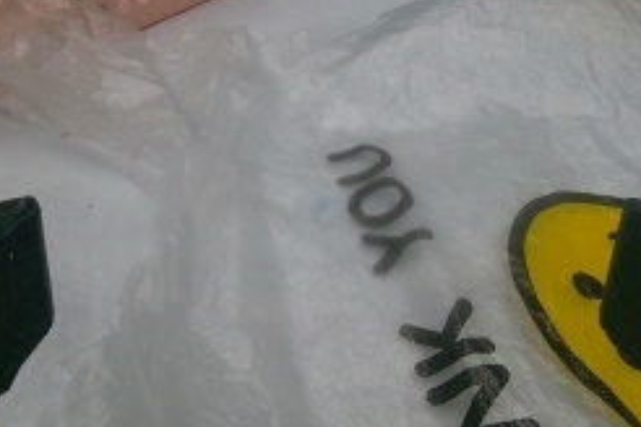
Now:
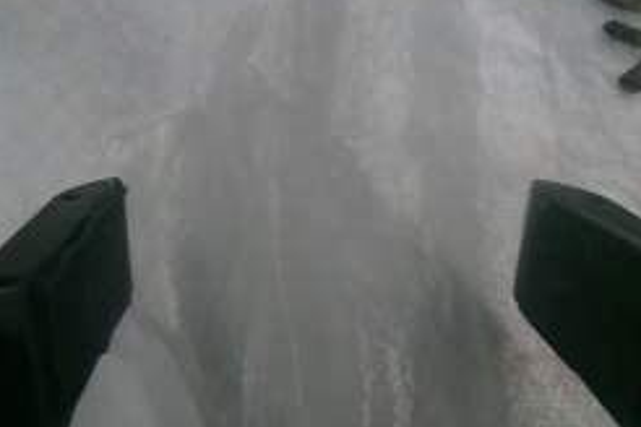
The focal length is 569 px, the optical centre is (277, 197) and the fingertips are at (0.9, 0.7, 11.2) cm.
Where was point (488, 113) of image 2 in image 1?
[295, 303]
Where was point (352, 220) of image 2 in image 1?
[208, 376]
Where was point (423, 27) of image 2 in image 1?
[245, 258]
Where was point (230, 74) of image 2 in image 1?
[127, 307]
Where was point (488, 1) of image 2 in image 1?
[289, 236]
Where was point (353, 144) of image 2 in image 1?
[205, 333]
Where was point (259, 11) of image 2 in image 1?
[141, 267]
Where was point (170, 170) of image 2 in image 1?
[100, 378]
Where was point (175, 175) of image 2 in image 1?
[103, 380]
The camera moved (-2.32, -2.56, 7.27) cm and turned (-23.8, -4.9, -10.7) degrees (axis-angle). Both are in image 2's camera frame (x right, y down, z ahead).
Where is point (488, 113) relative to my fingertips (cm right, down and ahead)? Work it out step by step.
Same point in image 1: (295, 303)
Lens distortion: small
Corrected for the turn = (295, 303) rotated by (23.8, 4.9, 10.7) degrees = (347, 71)
Parallax in x = 347 - 488 = -141 px
Pixels from centre = 347 - 277 = 70 px
Depth = (focal length * move right - pixels from centre * move ahead) / parallax = (569 * (-2.32) - 70 * 7.27) / (-141) = (-1320.08 - 508.9) / (-141) = -1828.98 / (-141) = 13.0 cm
Right of the camera = (x - centre x) * depth / focal length = (488 - 277) * 13.0 / 569 = 4.8 cm
Down from the camera = (y - centre y) * depth / focal length = (113 - 197) * 13.0 / 569 = -1.9 cm
Offset = (right, down, depth) - fingertips = (4.8, -1.9, 13.0) - (0.9, 0.7, 11.2) = (3.9, -2.6, 1.8) cm
Between the fingers? no
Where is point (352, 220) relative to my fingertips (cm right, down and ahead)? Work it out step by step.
Same point in image 1: (208, 376)
Lens distortion: small
Corrected for the turn = (208, 376) rotated by (23.8, 4.9, 10.7) degrees = (250, 124)
Parallax in x = 250 - 352 = -102 px
Pixels from centre = 250 - 277 = -27 px
Depth = (focal length * move right - pixels from centre * move ahead) / parallax = (569 * (-2.32) - (-27) * 7.27) / (-102) = (-1320.08 - (-196.29)) / (-102) = -1123.79 / (-102) = 11.0 cm
Right of the camera = (x - centre x) * depth / focal length = (352 - 277) * 11.0 / 569 = 1.4 cm
Down from the camera = (y - centre y) * depth / focal length = (220 - 197) * 11.0 / 569 = 0.4 cm
Offset = (right, down, depth) - fingertips = (1.4, 0.4, 11.0) - (0.9, 0.7, 11.2) = (0.5, -0.3, -0.2) cm
Between the fingers? yes
